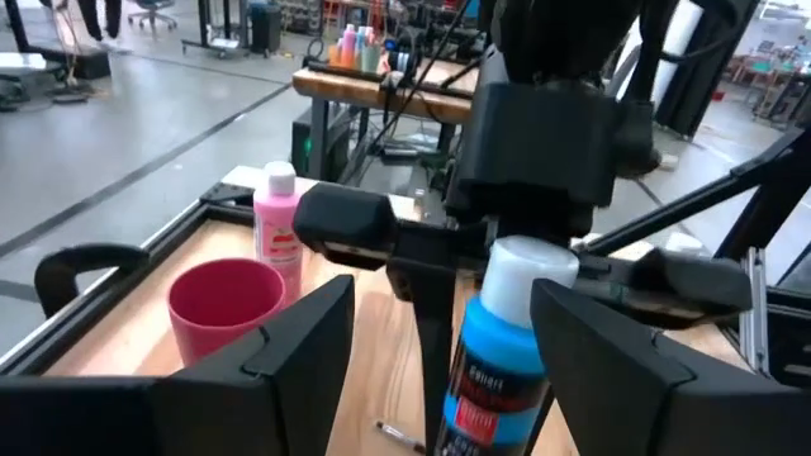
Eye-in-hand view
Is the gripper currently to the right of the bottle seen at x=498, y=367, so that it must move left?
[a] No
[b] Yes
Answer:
a
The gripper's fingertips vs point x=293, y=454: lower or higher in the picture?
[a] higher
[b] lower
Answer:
a
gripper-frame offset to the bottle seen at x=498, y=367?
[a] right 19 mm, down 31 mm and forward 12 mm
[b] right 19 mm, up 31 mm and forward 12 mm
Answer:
a
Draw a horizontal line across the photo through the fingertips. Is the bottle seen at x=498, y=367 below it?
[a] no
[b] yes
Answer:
b
